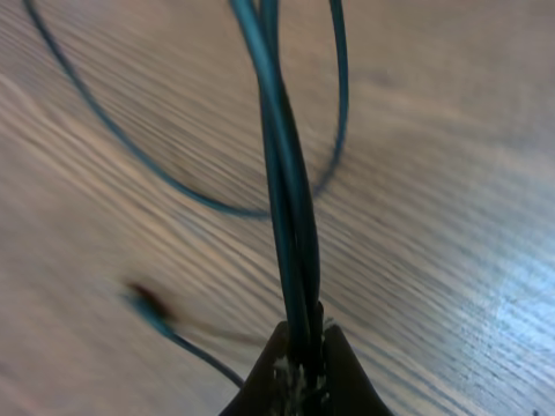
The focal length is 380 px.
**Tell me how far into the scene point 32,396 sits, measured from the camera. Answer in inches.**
It's roughly 10.3 in from the lens.

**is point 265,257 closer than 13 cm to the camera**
No

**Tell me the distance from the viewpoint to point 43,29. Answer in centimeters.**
It's 31.5 cm away.

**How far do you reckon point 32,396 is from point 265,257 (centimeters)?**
18.5 cm

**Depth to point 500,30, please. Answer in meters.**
Point 500,30 sits about 0.194 m away.

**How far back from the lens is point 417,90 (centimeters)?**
About 20.5 cm.

